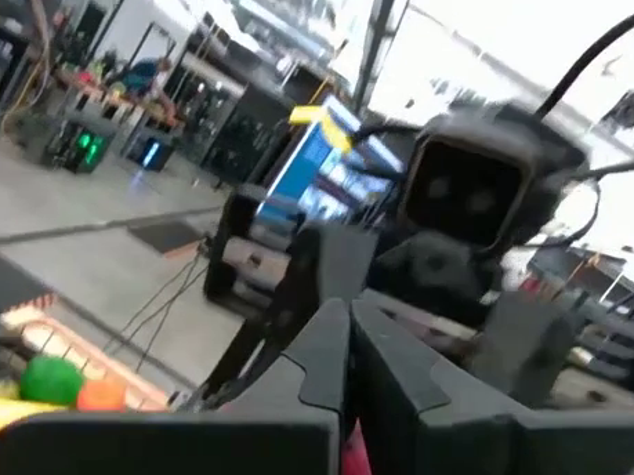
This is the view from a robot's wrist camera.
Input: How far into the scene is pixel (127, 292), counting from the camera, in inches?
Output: around 113.2 inches
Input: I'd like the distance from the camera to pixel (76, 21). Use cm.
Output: around 425.8 centimetres
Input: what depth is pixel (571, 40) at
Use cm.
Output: around 330.2 centimetres
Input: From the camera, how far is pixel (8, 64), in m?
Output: around 3.974 metres
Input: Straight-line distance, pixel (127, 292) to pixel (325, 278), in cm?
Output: around 300.9 centimetres
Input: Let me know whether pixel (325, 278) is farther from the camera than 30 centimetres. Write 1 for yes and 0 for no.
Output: 0
